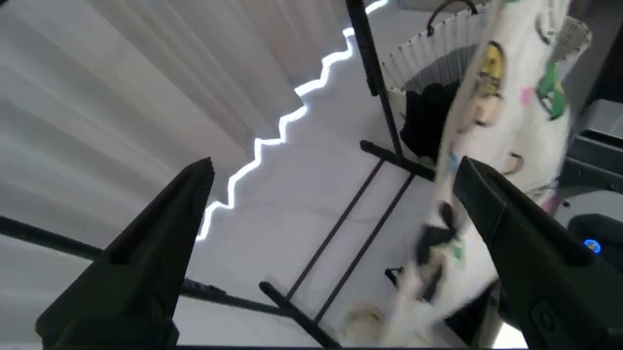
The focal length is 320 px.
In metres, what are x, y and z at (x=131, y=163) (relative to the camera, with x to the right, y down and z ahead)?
(-0.612, -0.039, 1.094)

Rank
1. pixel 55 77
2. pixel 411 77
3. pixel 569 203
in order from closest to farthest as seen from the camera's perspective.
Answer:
pixel 569 203
pixel 55 77
pixel 411 77

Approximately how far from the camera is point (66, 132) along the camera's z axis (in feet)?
2.98

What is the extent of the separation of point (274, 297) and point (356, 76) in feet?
3.57

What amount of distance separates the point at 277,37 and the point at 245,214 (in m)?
0.75

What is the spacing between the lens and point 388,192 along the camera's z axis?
1265 mm

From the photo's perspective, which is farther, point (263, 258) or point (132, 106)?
point (263, 258)

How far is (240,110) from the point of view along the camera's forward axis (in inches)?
51.30

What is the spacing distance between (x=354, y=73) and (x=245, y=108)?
23.70 inches

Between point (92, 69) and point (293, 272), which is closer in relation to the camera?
point (92, 69)

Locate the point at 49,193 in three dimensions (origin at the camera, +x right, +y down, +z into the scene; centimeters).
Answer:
(-78.4, 5.8, 95.0)

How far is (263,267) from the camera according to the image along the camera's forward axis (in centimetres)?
128.3

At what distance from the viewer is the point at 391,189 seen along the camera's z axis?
1.27 m

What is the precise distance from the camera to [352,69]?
1601 mm

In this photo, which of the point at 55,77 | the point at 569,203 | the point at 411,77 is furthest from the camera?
the point at 411,77

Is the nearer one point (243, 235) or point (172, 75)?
point (172, 75)

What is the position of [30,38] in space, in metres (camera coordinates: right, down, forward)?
(-0.666, -0.327, 0.755)

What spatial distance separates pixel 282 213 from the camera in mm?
1367

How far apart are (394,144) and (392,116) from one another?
16.2 centimetres

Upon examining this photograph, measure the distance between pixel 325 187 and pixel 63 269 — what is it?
38.73 inches

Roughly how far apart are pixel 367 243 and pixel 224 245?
2.001 ft

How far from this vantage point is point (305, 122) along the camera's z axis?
5.029 ft

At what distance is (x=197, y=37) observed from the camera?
1.02 metres
